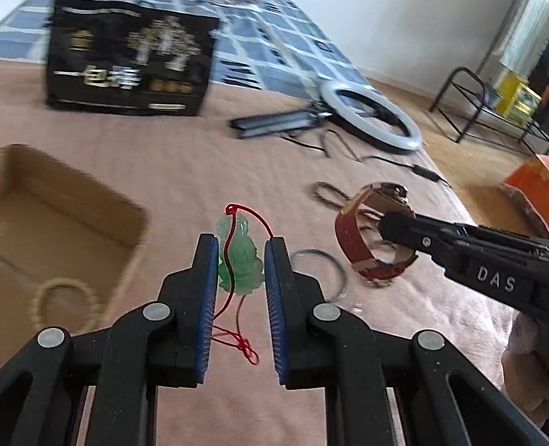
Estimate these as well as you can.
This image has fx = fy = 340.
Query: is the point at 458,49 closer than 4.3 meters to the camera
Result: yes
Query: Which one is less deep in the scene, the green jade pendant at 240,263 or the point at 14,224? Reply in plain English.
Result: Between the point at 14,224 and the green jade pendant at 240,263, the nearer to the camera turns out to be the green jade pendant at 240,263.
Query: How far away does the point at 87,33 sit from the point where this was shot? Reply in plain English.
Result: Measured from the camera, the point at 87,33 is 0.330 meters away.
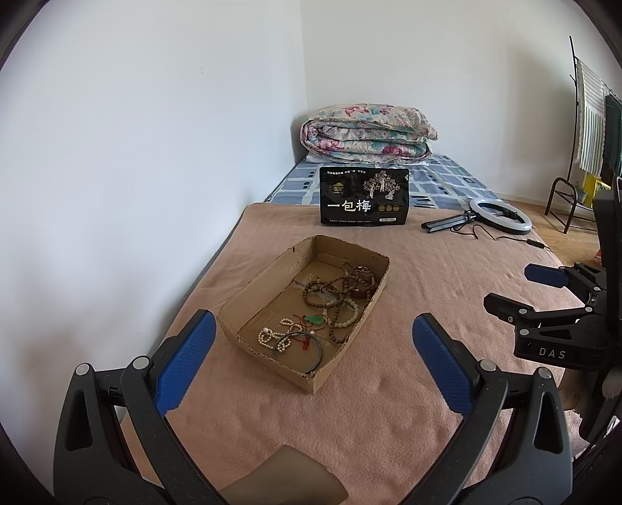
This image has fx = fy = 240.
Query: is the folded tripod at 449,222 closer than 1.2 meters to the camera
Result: yes
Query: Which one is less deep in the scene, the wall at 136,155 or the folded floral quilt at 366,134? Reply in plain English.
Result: Between the folded floral quilt at 366,134 and the wall at 136,155, the nearer to the camera turns out to be the wall.
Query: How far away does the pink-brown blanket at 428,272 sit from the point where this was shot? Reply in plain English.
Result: Measured from the camera, the pink-brown blanket at 428,272 is 0.452 meters away.
